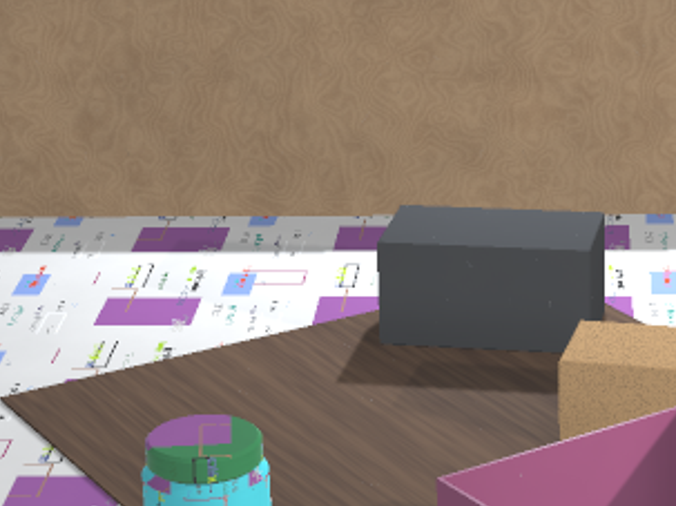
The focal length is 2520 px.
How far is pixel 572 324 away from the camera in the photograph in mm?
1697

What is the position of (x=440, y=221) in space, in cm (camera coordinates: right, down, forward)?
(7.1, -2.2, 174.4)

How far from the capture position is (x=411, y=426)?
5.245ft

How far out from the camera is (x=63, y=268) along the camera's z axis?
6.273ft

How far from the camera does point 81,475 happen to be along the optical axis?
1.553m

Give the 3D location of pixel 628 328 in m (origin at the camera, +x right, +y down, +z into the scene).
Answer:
(0.183, 0.048, 1.590)

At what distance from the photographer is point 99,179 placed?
2.094 metres

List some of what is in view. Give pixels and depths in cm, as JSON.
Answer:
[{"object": "box", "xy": [663, 375], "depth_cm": 152.8}]

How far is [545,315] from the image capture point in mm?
1699

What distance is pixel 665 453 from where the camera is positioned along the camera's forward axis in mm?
1394

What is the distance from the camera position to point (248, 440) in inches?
52.36
